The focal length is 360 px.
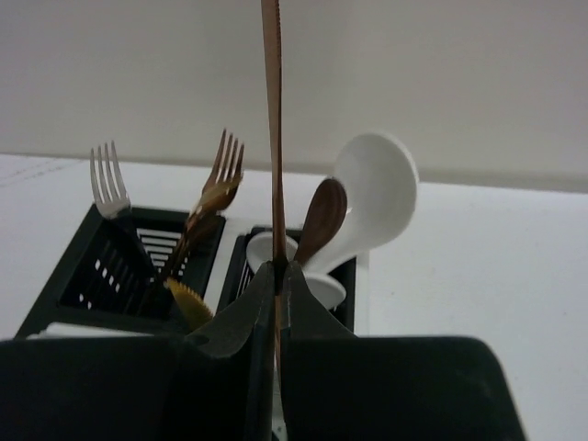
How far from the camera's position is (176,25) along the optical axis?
0.340 meters

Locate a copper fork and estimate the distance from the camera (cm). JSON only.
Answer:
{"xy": [224, 165], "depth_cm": 25.3}

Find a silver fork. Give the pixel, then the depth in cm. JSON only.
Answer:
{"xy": [109, 179], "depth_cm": 26.6}

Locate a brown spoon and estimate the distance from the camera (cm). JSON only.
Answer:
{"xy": [322, 216], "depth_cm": 24.5}

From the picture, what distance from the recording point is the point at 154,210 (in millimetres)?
276

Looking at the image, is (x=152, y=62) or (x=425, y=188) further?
(x=425, y=188)

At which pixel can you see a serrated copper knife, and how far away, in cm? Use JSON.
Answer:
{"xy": [276, 138], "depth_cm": 13.6}

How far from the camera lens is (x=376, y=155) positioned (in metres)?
0.212

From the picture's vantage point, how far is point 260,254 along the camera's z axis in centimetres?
26.4

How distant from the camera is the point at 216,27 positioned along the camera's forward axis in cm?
33.9

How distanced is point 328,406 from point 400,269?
0.384m

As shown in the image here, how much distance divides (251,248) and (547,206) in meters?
0.397

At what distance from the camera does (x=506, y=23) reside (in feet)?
1.044

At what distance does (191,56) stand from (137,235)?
0.648 ft

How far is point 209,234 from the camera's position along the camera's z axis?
0.862 feet

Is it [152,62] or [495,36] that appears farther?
[152,62]

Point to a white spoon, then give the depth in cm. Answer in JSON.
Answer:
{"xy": [378, 197], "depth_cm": 22.1}

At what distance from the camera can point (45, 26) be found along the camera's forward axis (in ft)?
1.146

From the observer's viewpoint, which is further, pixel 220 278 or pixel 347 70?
pixel 347 70

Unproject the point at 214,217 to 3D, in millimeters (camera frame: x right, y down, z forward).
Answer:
(-57, -4, 257)

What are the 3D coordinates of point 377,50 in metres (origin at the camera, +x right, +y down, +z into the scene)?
(0.078, -0.166, 0.347)

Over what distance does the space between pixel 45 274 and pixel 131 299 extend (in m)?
0.141
